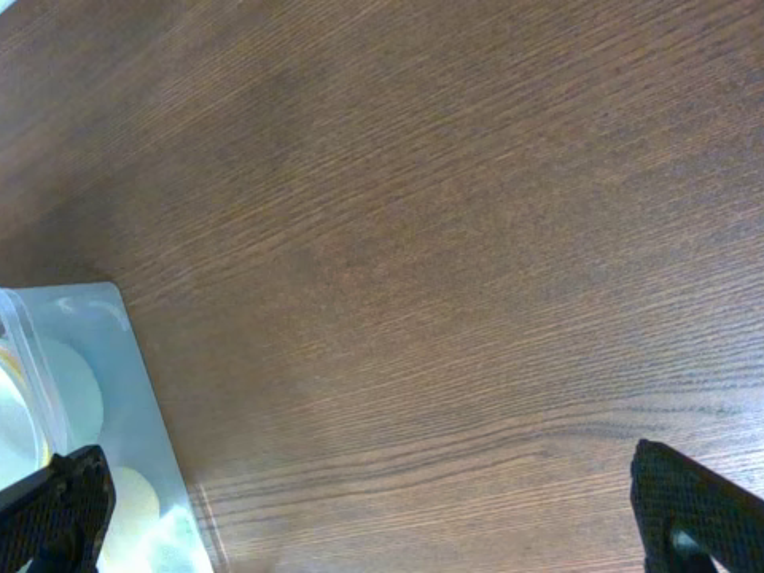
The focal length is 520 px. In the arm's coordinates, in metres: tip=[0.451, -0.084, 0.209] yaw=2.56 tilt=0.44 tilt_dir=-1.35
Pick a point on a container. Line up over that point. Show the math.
Container: at (26, 320)
Going straight down, the gripper lands at: (481, 300)
Gap right in the image ~ -0.250 m
Gap up in the image ~ -0.013 m
Image right, in the arm's axes = (cos(yaw), sin(yaw)) = (cos(2.56), sin(2.56)) = (-0.836, 0.549)
Image up, in the arm's axes = (-sin(yaw), cos(yaw)) = (-0.549, -0.836)
Move = gap right * image right + gap up * image up = -0.250 * (-0.836, 0.549) + (-0.013) * (-0.549, -0.836) = (0.216, -0.126) m
Target = tip + move = (0.451, -0.084) + (0.216, -0.126) = (0.667, -0.210) m
Distance to move = sqrt(0.216**2 + (-0.126)**2) = 0.250 m
Lined up before moving (within 0.02 m)? 0.250 >= 0.02, so no
